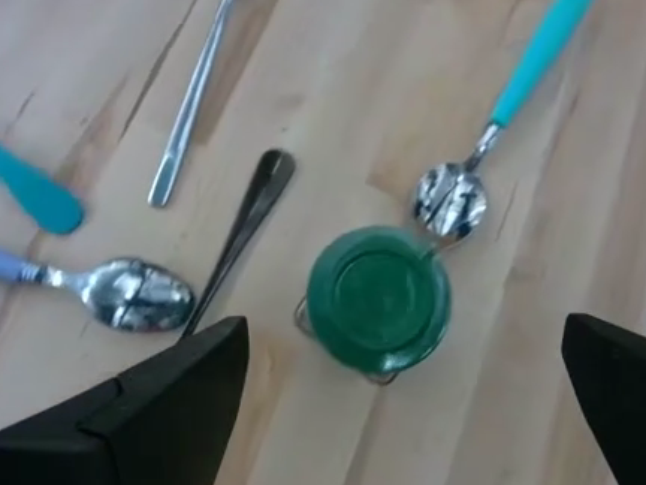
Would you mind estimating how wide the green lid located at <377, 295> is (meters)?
0.042 m

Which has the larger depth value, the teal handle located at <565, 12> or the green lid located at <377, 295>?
The teal handle

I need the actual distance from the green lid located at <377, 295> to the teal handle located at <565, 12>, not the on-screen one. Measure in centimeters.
23.7 cm

